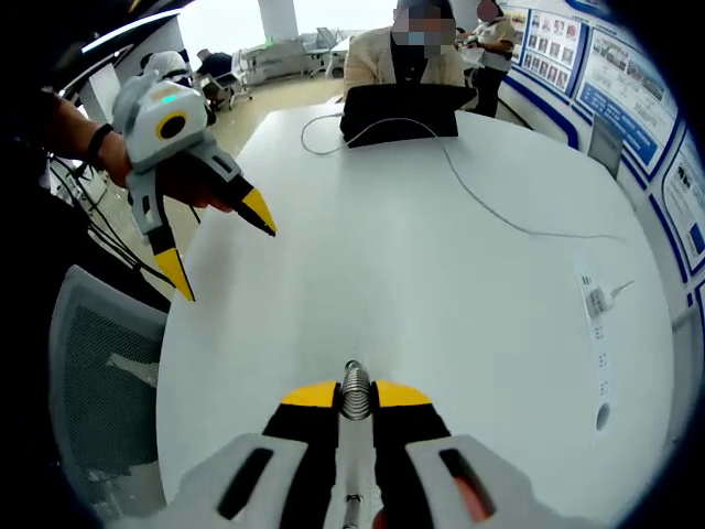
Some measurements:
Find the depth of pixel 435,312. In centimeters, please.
21.9 centimeters
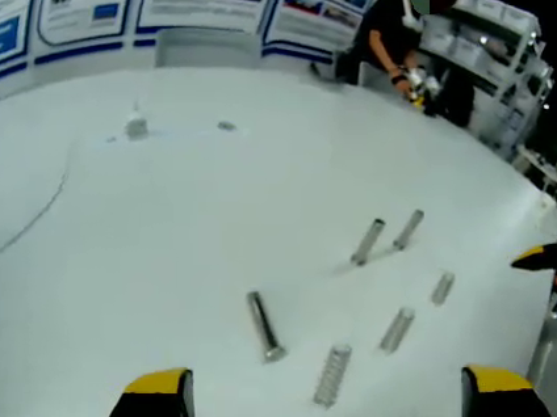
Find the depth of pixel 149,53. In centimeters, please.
161.9 centimeters
